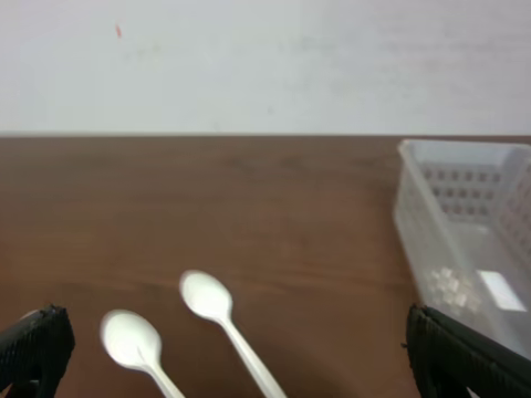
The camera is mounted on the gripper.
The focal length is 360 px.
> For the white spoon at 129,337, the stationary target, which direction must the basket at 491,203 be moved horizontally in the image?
Left.
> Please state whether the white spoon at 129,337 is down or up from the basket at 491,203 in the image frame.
Down.
